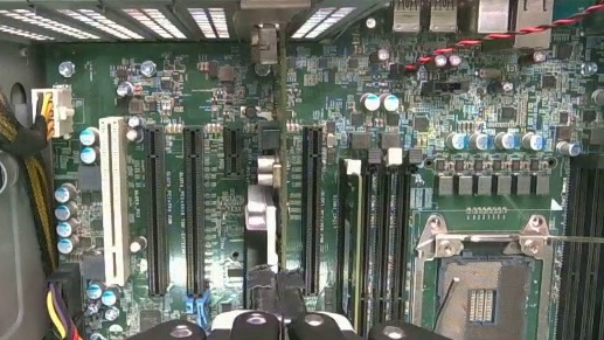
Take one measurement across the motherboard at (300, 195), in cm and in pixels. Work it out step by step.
True size ≈ 27.0 cm
Edges: (55, 193), (566, 198)
Size in pixels = √((566 − 55)² + (198 − 193)²) = 511 px
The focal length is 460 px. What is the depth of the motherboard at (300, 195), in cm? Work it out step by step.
Depth = focal length × true size / size in pixels = 460 × 27.0 / 511 = 24.3 cm
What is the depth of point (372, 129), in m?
0.240
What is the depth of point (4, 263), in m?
0.206
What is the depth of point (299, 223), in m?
0.243
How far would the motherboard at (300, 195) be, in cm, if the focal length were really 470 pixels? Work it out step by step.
Depth = focal length × true size / size in pixels = 470 × 27.0 / 511 = 24.8 cm
